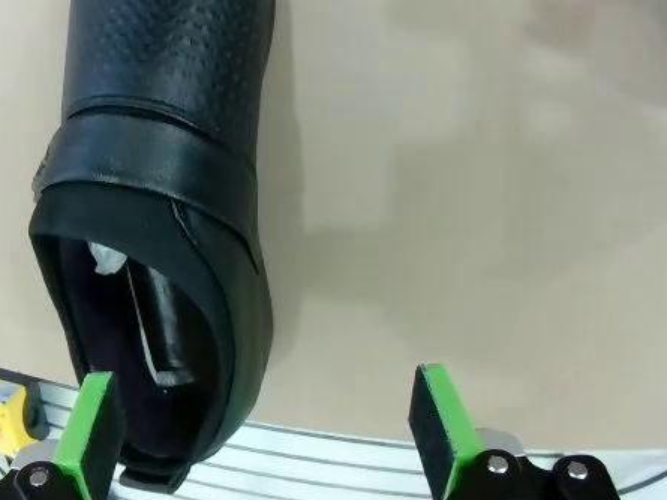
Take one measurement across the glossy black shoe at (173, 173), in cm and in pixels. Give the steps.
Real size ≈ 7.5 cm
Edge pixels: (37, 172), (256, 174)
Apparent size = √((256 − 37)² + (174 − 172)²) = 219 px
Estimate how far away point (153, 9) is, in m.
0.168
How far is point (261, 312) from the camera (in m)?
0.195
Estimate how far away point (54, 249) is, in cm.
18.3
